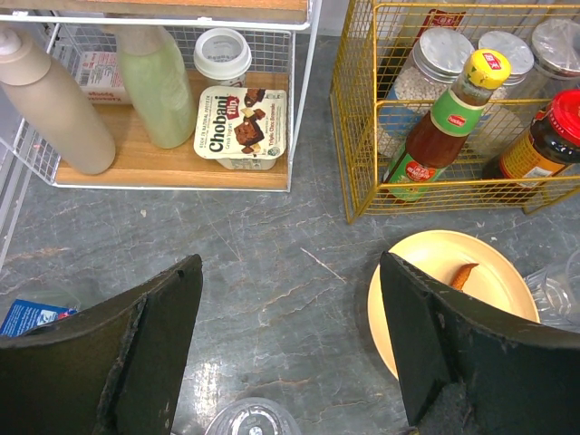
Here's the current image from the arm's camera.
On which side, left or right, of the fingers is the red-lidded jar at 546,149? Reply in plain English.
To center on the red-lidded jar at 546,149, the arm must translate right.
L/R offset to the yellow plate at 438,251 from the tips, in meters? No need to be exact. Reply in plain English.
The lateral shift required before the jaws line up with the yellow plate at 438,251 is 0.18 meters to the right.
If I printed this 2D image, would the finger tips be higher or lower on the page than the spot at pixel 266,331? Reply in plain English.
The finger tips are higher in the 2D image.
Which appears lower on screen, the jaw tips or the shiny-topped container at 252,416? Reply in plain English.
The shiny-topped container at 252,416 is lower in the picture.
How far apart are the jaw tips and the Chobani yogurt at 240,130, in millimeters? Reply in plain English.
The straight-line distance between the gripper tips and the Chobani yogurt at 240,130 is 317 millimeters.
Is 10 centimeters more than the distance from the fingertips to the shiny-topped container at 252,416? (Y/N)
N.
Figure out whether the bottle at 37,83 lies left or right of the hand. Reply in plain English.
With the gripper as reference, the bottle at 37,83 sits to the left.
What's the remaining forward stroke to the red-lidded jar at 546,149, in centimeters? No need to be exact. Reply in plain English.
Along the tool axis, the red-lidded jar at 546,149 sits beyond the tool tip by 19 centimeters.
